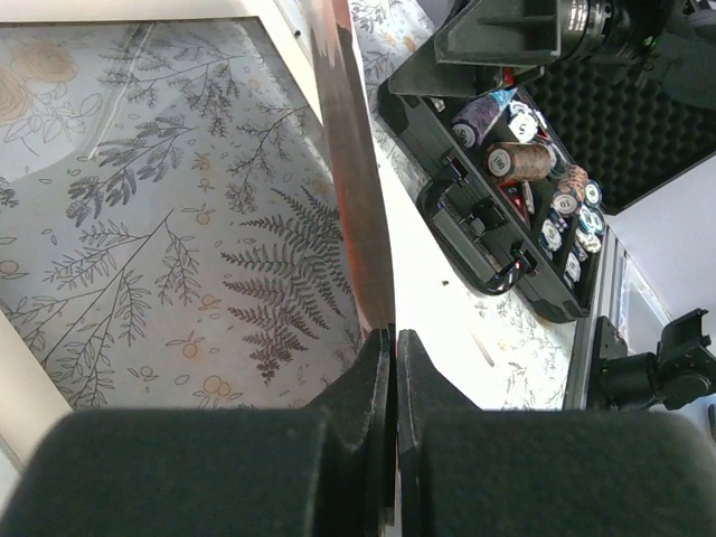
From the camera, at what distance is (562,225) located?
550mm

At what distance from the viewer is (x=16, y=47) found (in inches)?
11.54

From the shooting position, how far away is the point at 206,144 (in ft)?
1.145

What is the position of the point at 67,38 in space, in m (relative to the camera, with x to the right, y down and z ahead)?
(-0.178, -0.142, 0.313)

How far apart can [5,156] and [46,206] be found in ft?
0.105

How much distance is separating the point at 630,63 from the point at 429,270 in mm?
232

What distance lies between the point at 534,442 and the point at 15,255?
0.953 feet

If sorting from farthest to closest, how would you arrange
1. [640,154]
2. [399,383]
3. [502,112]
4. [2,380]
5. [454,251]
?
[640,154] → [502,112] → [454,251] → [2,380] → [399,383]

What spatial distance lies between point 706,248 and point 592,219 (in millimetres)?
309

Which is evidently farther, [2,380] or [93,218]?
[93,218]

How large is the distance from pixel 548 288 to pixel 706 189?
39.5 cm

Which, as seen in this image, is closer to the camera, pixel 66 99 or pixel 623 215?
pixel 66 99

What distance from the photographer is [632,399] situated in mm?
535

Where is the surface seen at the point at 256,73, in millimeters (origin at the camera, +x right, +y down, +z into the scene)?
(-82, -159, 402)

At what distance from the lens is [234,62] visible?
39.1 centimetres

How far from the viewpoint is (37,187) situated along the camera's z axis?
27.4 cm

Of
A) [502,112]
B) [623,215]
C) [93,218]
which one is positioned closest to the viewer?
[93,218]

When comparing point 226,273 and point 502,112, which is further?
point 502,112

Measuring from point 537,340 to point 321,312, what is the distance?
0.291 metres

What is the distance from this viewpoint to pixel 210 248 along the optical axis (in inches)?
12.74

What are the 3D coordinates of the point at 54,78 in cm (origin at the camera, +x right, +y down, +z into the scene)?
(-17.7, -11.1, 29.9)

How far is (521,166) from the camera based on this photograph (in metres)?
0.468

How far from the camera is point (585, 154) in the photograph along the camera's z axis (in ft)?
2.078
